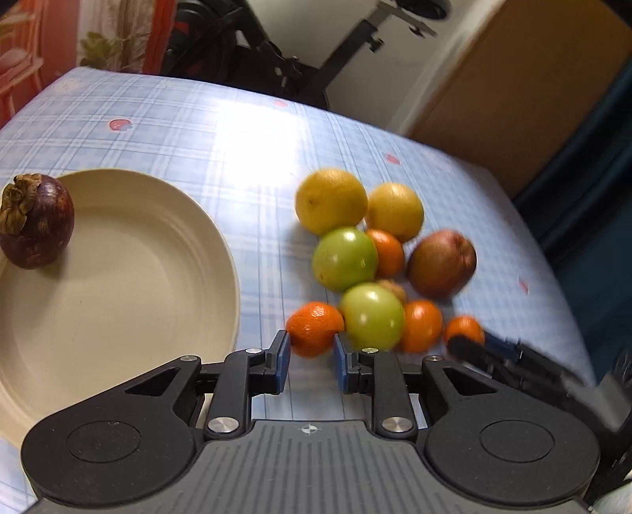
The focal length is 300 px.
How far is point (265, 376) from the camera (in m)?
0.099
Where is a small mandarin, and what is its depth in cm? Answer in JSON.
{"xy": [314, 328], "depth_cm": 14.8}
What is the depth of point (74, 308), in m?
0.135
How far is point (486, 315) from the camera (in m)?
0.286
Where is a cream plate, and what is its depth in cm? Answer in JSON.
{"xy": [119, 277], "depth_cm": 15.8}
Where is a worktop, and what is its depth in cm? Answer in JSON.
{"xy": [237, 131], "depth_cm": 29.3}
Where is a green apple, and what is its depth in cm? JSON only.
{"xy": [371, 316], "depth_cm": 17.0}
